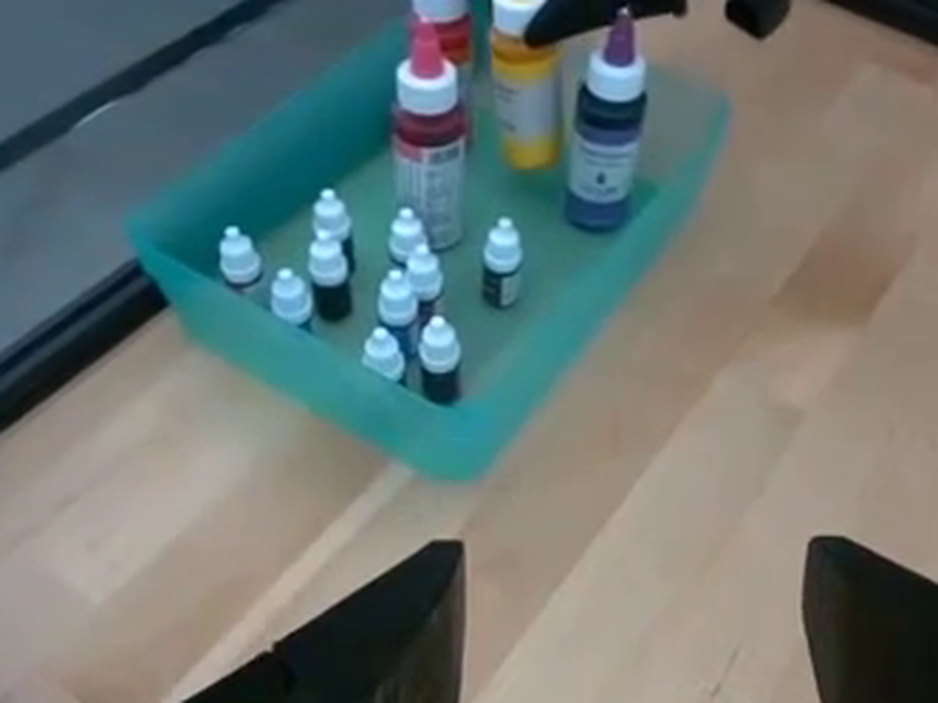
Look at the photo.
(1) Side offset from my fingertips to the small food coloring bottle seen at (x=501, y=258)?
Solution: 0.033 m to the left
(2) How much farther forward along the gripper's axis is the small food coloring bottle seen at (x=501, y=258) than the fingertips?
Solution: roughly 0.349 m
